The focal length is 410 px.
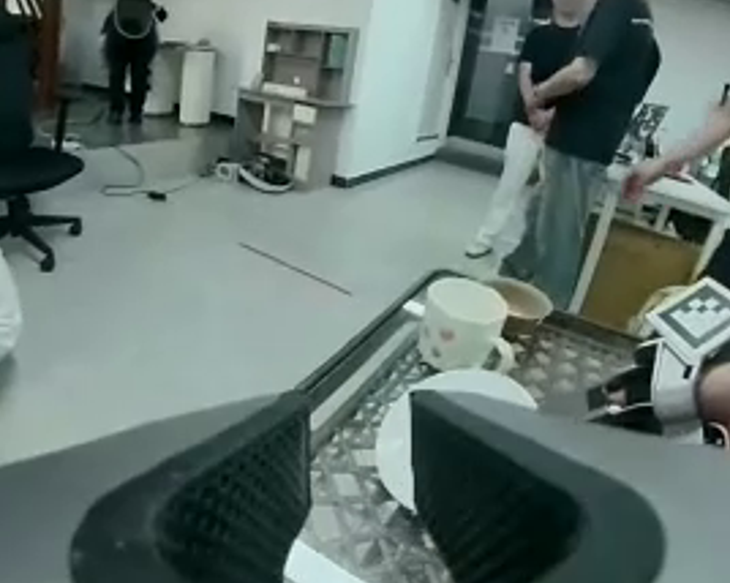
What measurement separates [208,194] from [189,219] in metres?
0.475

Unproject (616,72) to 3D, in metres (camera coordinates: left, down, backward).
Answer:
(-0.903, -0.725, -1.170)

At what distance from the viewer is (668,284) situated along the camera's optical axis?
1.705 metres

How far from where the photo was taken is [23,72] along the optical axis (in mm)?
1444

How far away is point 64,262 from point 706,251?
2901 millimetres

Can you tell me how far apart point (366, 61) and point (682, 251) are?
2.536m

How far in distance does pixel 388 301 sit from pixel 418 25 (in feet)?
9.677

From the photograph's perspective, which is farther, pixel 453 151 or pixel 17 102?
pixel 453 151

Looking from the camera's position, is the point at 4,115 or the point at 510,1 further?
the point at 510,1

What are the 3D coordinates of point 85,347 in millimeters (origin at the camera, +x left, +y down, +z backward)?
(965, 235, -1303)

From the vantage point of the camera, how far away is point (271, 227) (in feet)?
7.999

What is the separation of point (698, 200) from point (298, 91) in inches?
110.87

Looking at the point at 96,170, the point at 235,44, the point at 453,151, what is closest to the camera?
the point at 96,170

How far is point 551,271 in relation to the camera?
1.637 meters

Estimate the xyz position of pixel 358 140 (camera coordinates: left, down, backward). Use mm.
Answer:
(55, -1248, -3241)

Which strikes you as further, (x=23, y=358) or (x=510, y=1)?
(x=510, y=1)

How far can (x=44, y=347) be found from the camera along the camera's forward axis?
1240 millimetres

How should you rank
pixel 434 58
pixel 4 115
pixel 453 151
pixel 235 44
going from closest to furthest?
pixel 4 115
pixel 235 44
pixel 434 58
pixel 453 151

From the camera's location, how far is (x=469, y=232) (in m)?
2.877

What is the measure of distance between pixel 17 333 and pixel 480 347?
1255mm

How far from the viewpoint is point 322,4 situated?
277.9 cm

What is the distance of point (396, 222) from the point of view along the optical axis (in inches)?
112.16

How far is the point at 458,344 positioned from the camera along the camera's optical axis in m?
0.487
